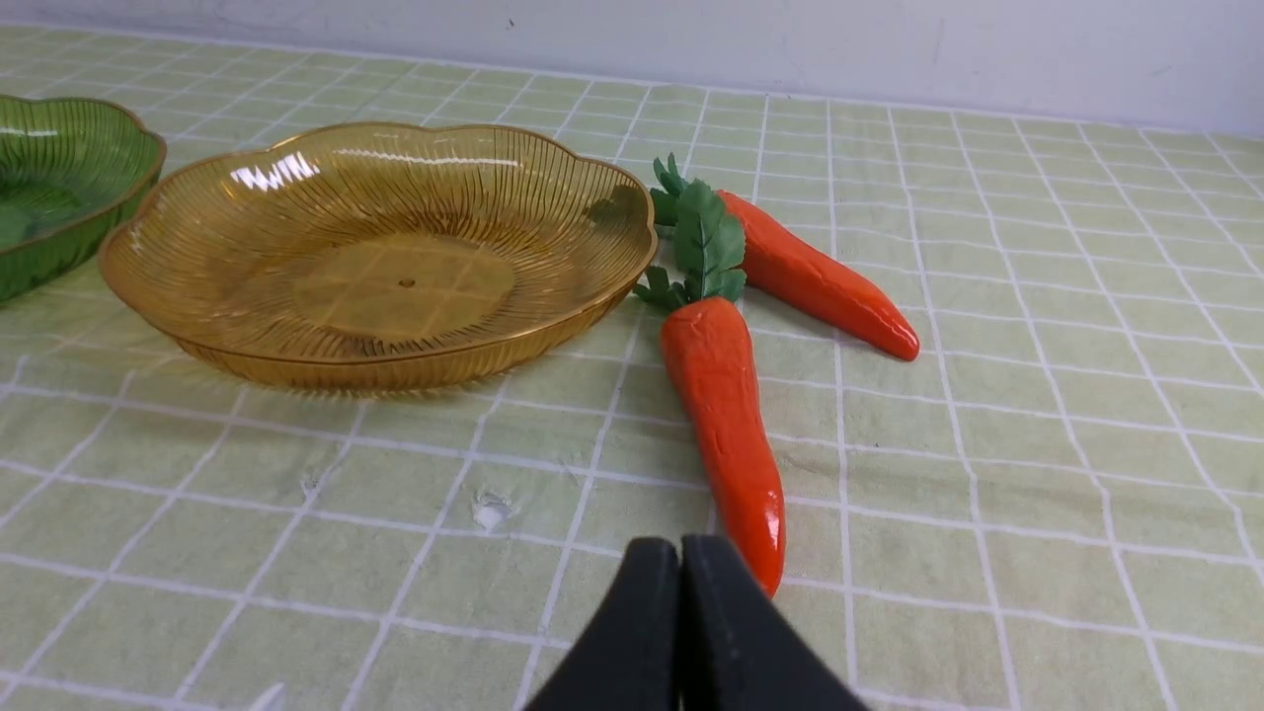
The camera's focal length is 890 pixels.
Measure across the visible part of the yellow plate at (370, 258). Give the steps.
True size ≈ 24.0 cm
Edges: (99, 257), (652, 257)
Size in pixels = 652 − 99 = 553 px
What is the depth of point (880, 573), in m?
0.315
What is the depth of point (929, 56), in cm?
72.1
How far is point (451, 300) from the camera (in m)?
0.445
